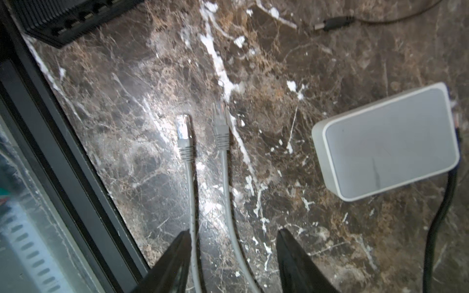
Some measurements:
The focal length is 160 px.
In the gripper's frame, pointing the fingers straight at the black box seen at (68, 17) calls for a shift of 6 inches left and 5 inches up.
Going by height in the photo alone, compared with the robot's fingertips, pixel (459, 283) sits lower.
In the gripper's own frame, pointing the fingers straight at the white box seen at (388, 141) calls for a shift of 5 inches right and 1 inch up.
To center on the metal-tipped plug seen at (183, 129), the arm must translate left.
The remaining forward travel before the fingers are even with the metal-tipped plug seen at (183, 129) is 3 inches.
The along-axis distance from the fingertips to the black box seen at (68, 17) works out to 4 inches.
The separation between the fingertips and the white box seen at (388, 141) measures 6 inches.
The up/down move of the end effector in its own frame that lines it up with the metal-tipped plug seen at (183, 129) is 1 inch up.
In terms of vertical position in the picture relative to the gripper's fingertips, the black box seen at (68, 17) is further up.
